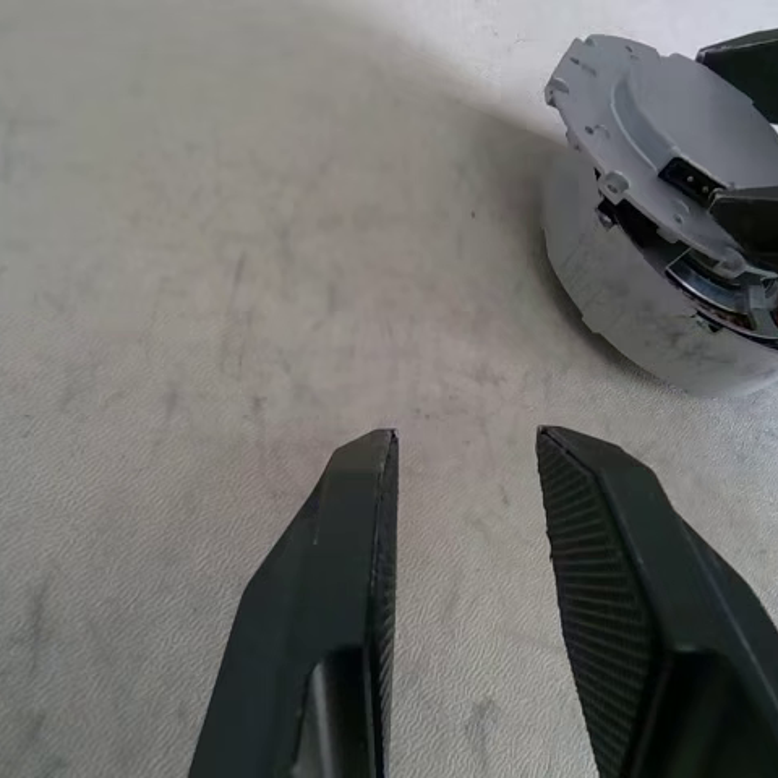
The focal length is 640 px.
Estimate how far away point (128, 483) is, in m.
0.114
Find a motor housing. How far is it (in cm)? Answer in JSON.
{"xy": [641, 299], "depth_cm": 15.3}
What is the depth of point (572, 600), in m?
0.089
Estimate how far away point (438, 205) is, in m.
0.174
